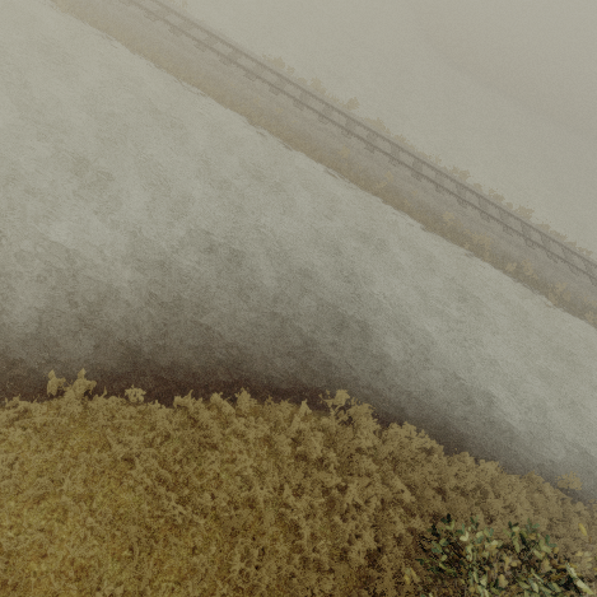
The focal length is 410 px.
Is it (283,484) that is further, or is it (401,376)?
(401,376)

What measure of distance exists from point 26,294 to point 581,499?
17704 mm

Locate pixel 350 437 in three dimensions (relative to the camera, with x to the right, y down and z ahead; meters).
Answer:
(1.27, 3.51, 10.97)

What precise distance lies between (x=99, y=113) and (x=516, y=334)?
1945 centimetres

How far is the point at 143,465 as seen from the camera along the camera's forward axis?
28.6 feet

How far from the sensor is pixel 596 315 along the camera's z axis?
22487 mm

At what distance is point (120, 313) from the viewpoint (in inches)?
408

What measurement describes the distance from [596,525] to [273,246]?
13.3 meters

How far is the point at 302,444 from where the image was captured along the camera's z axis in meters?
10.3

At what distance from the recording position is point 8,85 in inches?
513

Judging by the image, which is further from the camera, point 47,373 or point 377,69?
point 377,69

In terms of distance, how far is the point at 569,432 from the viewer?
16.6m

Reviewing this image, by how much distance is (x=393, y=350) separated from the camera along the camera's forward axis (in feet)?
47.7

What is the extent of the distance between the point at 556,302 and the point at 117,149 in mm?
21184

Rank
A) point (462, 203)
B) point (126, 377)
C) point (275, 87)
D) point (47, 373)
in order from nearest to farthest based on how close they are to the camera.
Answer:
point (47, 373), point (126, 377), point (275, 87), point (462, 203)

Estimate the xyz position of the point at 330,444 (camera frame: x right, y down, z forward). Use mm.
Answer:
(765, 3801, 11203)

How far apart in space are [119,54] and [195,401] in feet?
54.5

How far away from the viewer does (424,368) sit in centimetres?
1475

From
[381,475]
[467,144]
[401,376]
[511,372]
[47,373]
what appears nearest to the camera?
[47,373]

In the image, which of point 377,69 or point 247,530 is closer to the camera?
point 247,530
